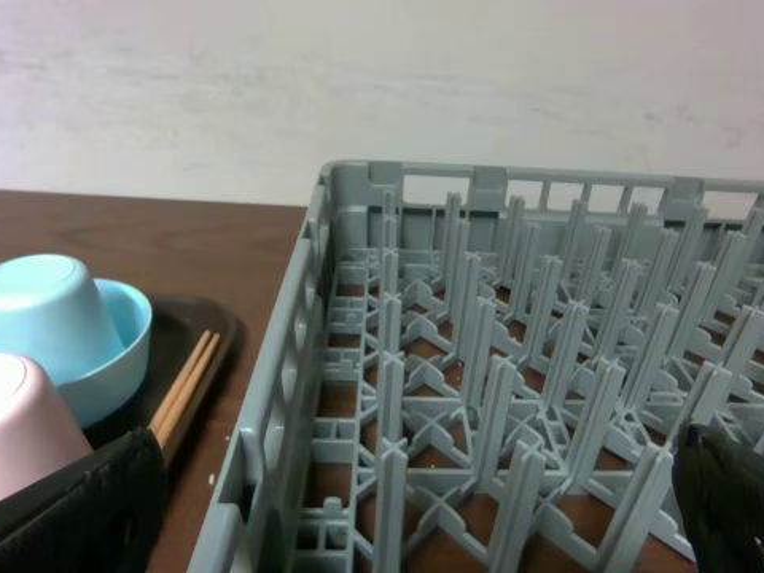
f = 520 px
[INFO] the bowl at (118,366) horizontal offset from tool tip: Left: 16.6 centimeters
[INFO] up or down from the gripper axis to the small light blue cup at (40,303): Down
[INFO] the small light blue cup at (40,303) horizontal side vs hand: Left
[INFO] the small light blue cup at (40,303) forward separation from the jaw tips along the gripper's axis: 16.5 centimeters
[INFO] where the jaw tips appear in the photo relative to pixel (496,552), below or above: Above
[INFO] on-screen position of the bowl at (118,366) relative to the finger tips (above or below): Above
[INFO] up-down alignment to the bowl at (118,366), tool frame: Down: 9.3 centimeters
